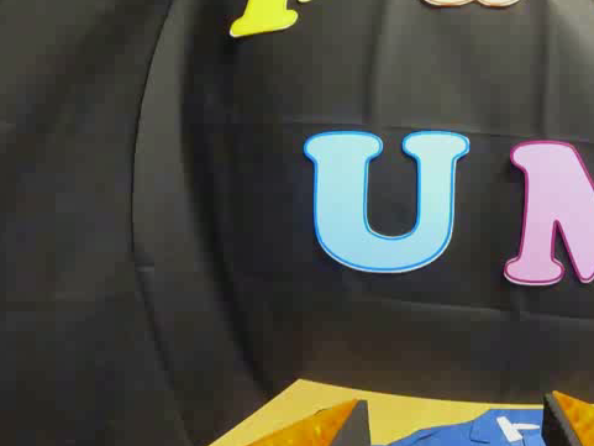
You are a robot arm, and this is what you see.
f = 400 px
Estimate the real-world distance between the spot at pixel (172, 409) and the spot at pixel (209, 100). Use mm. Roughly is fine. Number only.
902
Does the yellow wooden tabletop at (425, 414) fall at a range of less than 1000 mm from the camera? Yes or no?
yes
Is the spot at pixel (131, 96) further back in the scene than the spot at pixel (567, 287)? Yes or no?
yes
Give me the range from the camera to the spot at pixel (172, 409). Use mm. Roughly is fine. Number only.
944
